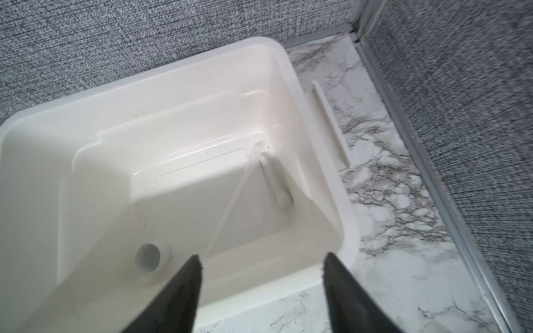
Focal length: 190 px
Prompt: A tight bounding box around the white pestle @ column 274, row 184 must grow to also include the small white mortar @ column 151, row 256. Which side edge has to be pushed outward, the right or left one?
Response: Left

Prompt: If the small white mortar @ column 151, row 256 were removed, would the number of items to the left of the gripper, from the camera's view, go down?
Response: Yes

